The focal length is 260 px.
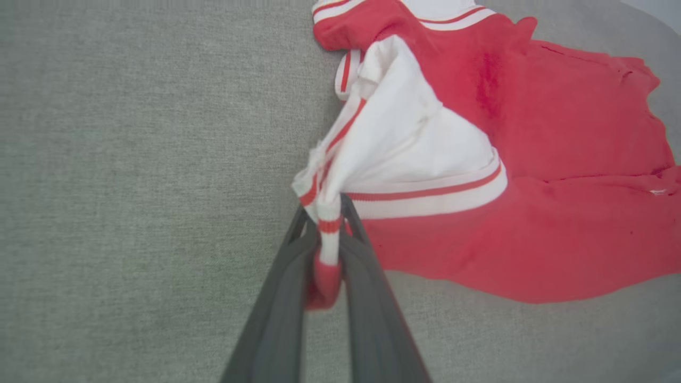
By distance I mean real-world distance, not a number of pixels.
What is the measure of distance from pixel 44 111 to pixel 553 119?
0.368 m

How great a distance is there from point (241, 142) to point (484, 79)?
195 millimetres

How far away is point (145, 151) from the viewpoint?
0.146 meters

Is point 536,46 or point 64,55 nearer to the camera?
point 64,55

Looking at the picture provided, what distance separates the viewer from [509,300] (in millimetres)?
187

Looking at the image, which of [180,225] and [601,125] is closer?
[180,225]

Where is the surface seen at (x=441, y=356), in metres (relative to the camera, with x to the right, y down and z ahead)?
(0.067, 0.115, 0.169)

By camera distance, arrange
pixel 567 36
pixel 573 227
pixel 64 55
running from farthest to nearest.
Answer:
pixel 567 36, pixel 573 227, pixel 64 55

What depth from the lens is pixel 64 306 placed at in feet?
0.401

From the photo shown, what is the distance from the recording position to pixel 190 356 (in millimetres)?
132

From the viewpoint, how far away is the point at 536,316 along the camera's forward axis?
19.2 centimetres

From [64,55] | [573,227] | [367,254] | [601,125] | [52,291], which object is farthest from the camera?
[601,125]

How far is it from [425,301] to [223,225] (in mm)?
134

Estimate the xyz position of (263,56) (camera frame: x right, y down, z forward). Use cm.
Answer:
(-5.1, -8.5, 17.8)

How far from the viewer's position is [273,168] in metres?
0.160

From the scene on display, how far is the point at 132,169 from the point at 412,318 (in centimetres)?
18.7

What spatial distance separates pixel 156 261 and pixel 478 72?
26.0cm

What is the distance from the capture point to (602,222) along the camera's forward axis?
21.3 cm

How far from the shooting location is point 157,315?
0.131 meters

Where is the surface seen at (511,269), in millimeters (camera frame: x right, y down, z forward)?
(124, 64, 187)

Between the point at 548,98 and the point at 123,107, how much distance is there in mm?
330

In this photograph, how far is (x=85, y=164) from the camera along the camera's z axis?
13.7 cm

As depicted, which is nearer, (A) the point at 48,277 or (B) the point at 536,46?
(A) the point at 48,277
